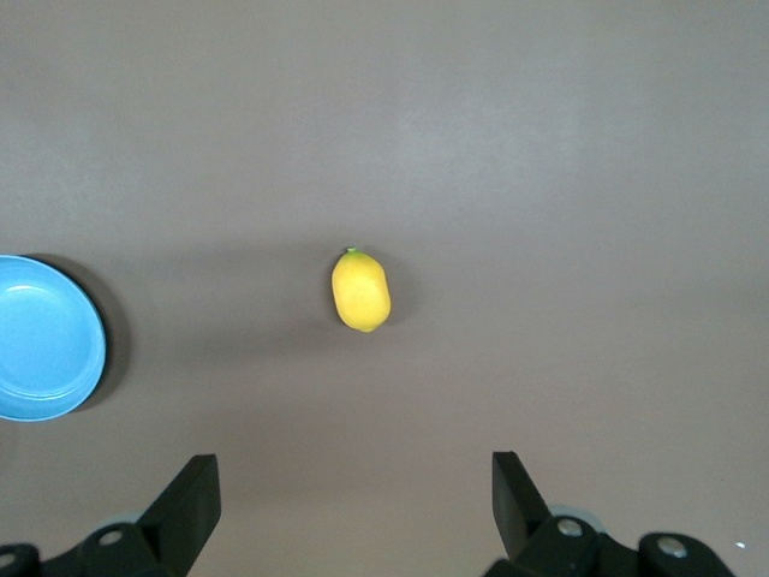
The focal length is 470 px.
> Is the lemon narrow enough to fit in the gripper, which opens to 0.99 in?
no
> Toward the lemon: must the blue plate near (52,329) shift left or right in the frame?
right
